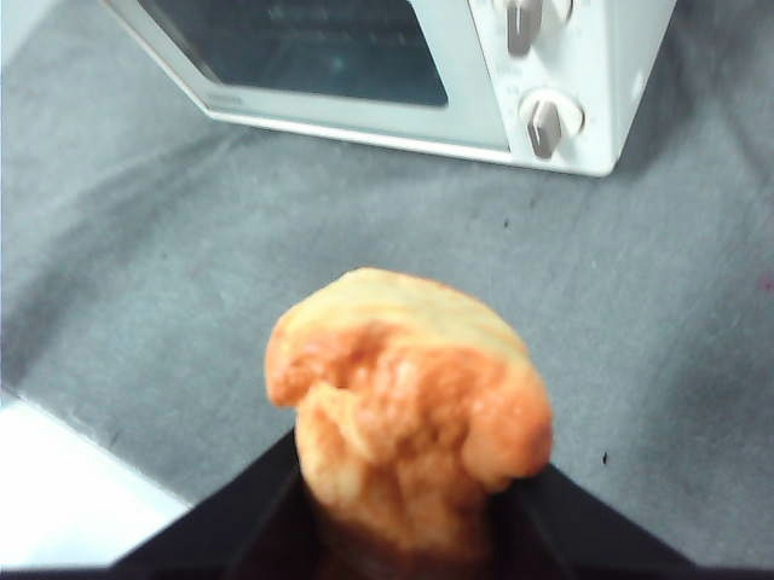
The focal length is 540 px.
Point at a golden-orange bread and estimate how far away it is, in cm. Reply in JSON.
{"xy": [405, 400], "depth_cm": 7.5}
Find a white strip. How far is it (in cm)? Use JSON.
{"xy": [61, 509], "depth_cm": 40.4}
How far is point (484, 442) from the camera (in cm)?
7.7
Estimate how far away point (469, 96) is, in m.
0.326
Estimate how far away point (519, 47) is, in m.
0.248
